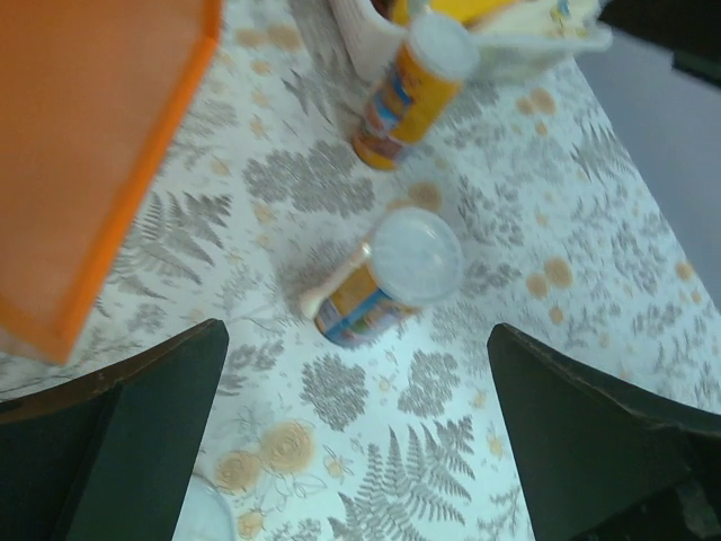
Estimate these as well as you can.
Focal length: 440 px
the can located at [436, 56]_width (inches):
2.2
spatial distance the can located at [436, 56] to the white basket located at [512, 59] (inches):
8.7
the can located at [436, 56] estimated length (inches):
6.0
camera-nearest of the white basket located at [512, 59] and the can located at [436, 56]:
can
